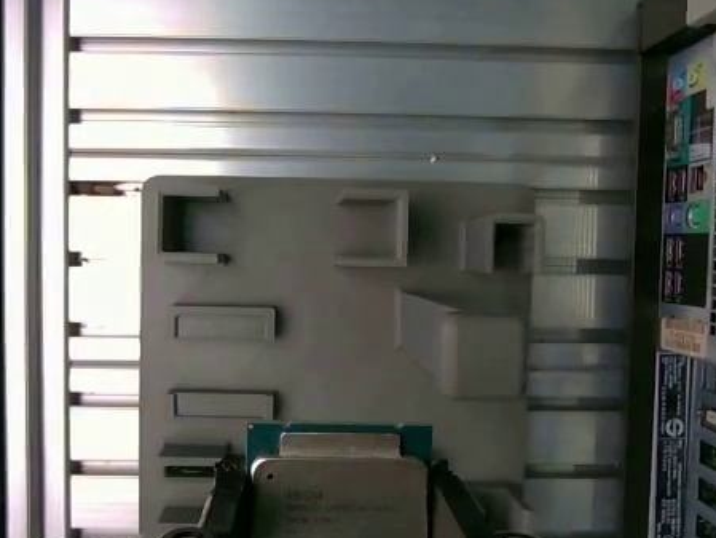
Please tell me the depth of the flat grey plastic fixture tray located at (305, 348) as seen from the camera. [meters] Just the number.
0.350

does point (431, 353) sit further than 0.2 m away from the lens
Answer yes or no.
Yes.

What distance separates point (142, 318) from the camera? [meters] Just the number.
0.341

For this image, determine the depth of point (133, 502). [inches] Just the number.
13.8

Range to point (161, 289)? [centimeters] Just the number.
34.2

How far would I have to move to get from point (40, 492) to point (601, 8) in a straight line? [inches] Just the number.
16.6

